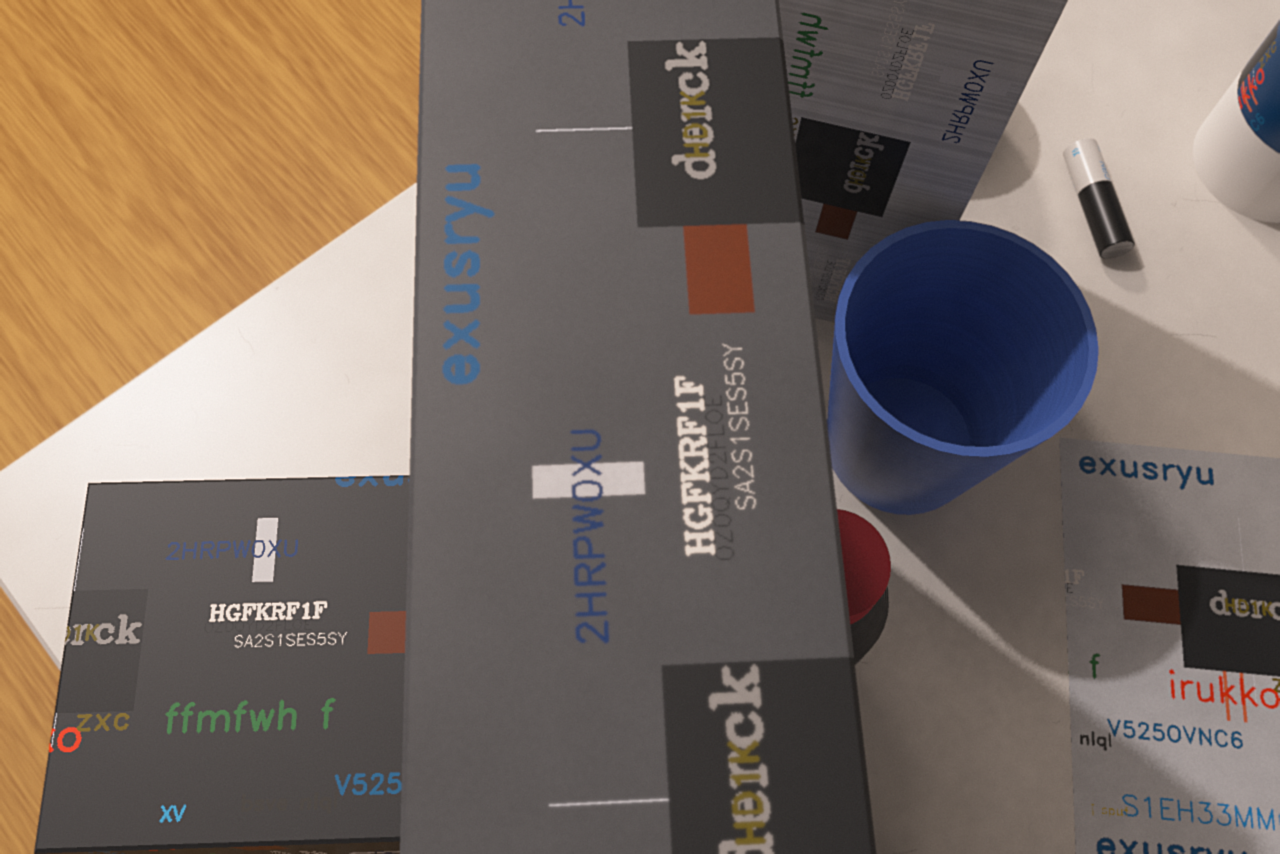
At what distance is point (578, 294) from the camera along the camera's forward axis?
17.0 cm

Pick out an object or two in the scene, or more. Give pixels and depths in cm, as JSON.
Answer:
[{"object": "battery", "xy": [1098, 198], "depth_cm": 49.4}]

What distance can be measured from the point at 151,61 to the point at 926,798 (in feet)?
3.818

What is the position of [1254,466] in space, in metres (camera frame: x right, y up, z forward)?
(0.236, -0.015, 0.465)

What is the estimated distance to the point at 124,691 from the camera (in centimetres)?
22.6

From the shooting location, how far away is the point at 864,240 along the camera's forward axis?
0.426 metres

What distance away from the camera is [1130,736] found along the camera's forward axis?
0.426 meters

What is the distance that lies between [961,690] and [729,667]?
306 mm

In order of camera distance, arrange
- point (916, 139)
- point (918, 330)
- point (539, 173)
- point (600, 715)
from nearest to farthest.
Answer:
point (600, 715) < point (539, 173) < point (916, 139) < point (918, 330)

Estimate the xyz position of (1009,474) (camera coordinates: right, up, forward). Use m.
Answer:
(0.141, -0.018, 0.462)

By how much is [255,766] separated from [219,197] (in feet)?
3.559

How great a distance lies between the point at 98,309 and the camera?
1158mm

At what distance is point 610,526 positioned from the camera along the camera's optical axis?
0.515ft

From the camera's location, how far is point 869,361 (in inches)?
17.88

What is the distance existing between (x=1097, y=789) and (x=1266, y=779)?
0.196 ft

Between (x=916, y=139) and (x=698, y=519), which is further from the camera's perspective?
(x=916, y=139)

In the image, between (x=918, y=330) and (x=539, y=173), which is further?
(x=918, y=330)

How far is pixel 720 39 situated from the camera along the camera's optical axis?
18.7 centimetres
